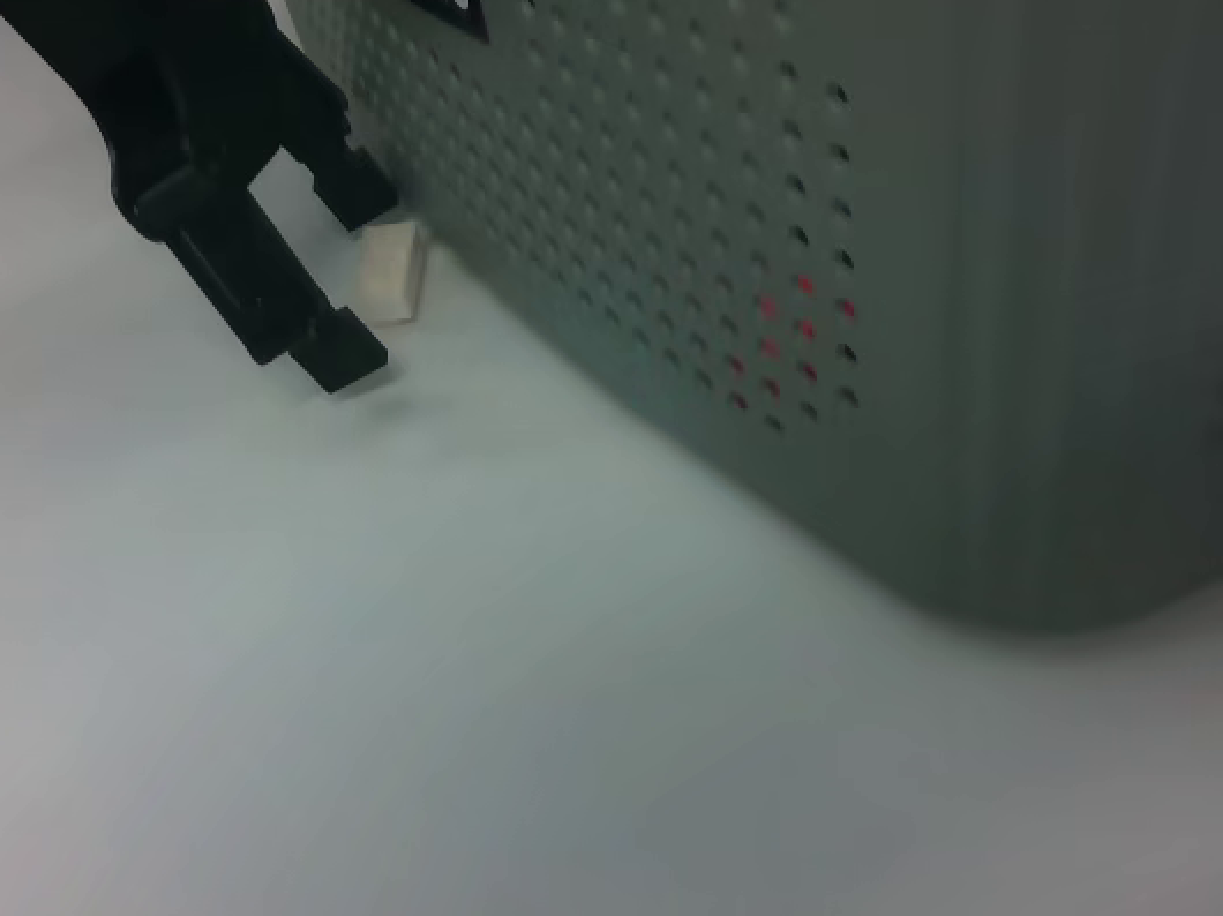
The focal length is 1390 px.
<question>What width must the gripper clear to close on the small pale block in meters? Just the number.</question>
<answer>0.019</answer>
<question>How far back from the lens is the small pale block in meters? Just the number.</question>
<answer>0.389</answer>
